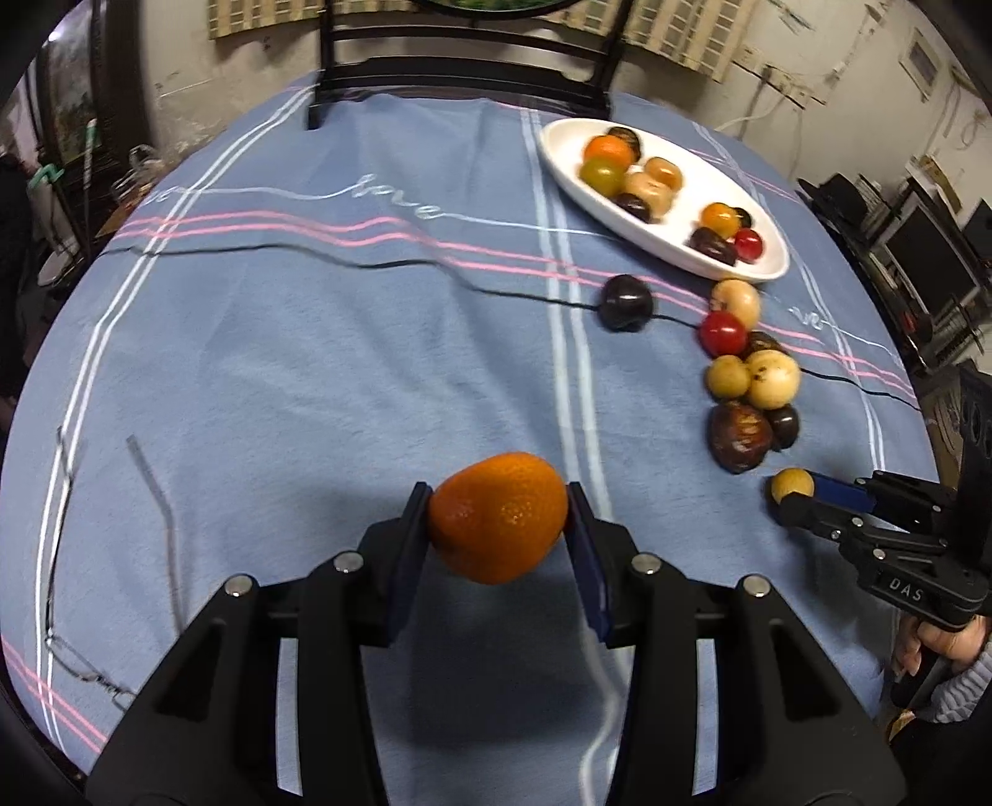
<question>left or right: which way does the orange near (x=497, y=516) go to reach the blue cloth near (x=287, y=387)?</question>
<answer>Left.</answer>
<question>If you use the black stand near (x=587, y=99) as a reference, is the blue cloth near (x=287, y=387) on the left or the right in the photo?</question>
<answer>Left.</answer>
<question>Moving the white oval plate near (x=563, y=138) horizontally to reach the blue cloth near (x=287, y=387): right or left?</question>
<answer>Left.</answer>
<question>To get to the blue cloth near (x=287, y=387), does the black stand near (x=587, y=99) need to travel up or down in the frame?</question>
<answer>Down.</answer>
